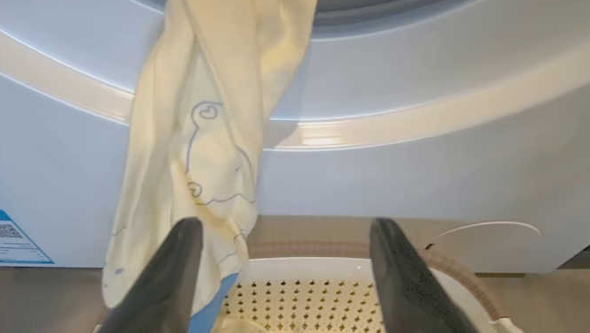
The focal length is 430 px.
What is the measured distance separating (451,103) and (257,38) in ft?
0.44

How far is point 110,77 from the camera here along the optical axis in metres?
0.25

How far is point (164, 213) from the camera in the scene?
0.784 ft

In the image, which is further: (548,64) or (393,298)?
(548,64)

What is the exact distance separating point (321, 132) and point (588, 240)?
0.992ft

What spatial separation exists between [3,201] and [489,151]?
0.36m

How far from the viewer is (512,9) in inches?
8.85

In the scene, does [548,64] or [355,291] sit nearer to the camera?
[548,64]

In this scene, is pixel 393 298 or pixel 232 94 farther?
pixel 232 94

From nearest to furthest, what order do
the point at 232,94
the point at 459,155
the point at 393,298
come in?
the point at 393,298 → the point at 232,94 → the point at 459,155

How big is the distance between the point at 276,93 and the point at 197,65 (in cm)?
4.2

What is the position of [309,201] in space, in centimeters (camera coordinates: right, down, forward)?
(1.1, 2.8, 33.6)

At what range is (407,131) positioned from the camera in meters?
0.28

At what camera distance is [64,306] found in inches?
17.35

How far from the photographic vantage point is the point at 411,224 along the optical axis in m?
0.37

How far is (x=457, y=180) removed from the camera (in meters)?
0.32

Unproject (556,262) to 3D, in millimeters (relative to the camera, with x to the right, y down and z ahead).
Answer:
(272, 101, 449)

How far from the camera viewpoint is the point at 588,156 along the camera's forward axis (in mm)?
295

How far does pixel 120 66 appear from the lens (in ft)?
0.81

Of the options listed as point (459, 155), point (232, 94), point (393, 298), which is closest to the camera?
point (393, 298)

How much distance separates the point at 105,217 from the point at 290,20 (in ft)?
0.80

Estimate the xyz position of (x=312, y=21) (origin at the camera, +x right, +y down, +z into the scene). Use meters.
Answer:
(0.008, -0.069, 0.208)

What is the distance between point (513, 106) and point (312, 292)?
21.8 cm
